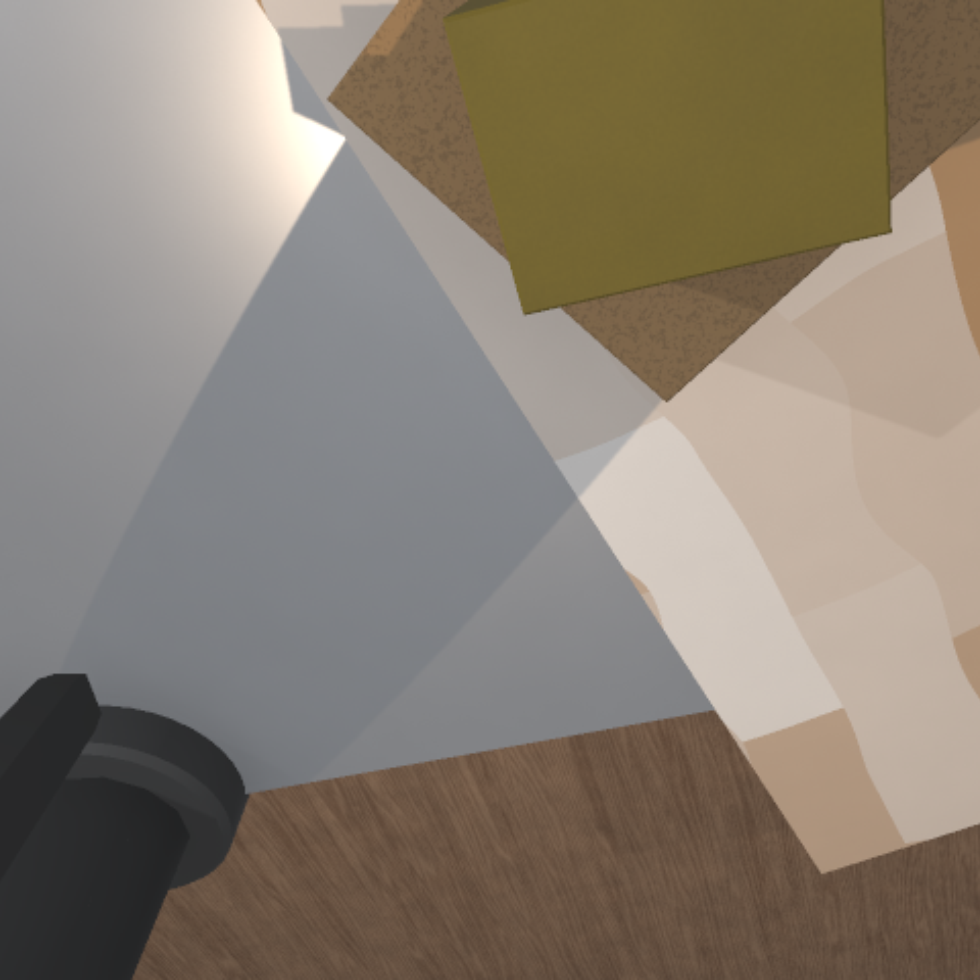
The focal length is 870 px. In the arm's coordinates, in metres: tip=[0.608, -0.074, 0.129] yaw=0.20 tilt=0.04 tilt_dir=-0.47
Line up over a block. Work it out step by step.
Block: at (672, 135)
Where the gripper would land: (575, 289)
Offset right in the image: about 0.014 m
Offset up in the image: about 0.041 m
Image right, in the arm's axes = (cos(yaw), sin(yaw)) = (cos(0.20), sin(0.20)) = (0.980, 0.199)
Image up, in the arm's axes = (-sin(yaw), cos(yaw)) = (-0.199, 0.980)
Move = offset right * image right + offset up * image up = 0.014 * (0.980, 0.199) + 0.041 * (-0.199, 0.980) = (0.006, 0.043) m
Goal = tip + move = (0.608, -0.074) + (0.006, 0.043) = (0.614, -0.031) m
Distance to move = sqrt(0.006^2 + 0.043^2) = 0.043 m
Lined up before the move (within 0.02 m)? 0.043 >= 0.02, so no
